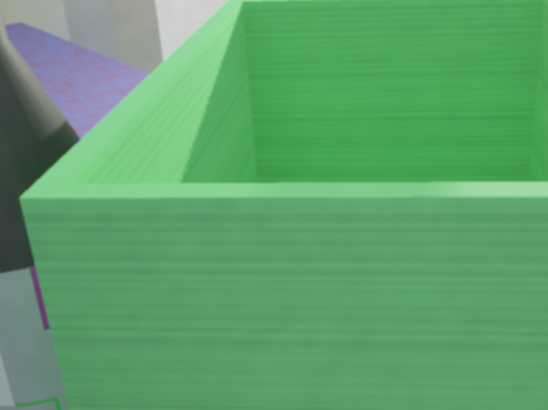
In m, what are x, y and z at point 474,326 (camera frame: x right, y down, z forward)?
(0.056, 0.034, 0.212)

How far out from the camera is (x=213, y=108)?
0.40 m

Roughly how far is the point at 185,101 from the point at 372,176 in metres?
0.20

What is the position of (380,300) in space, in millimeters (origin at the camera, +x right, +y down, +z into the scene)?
(30, 27, 212)

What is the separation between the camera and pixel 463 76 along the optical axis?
0.47m

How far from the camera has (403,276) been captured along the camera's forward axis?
208mm

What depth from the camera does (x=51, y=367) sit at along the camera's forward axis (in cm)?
34.7

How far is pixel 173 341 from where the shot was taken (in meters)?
0.23

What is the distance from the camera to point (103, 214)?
0.21 meters

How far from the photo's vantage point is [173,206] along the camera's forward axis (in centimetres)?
20.9

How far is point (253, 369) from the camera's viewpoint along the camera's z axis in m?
0.23

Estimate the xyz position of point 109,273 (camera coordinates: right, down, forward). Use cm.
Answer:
(-4.6, 2.0, 22.1)

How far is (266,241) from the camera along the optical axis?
0.21m
